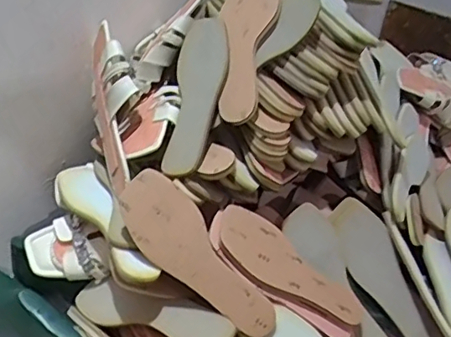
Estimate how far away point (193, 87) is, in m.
0.688
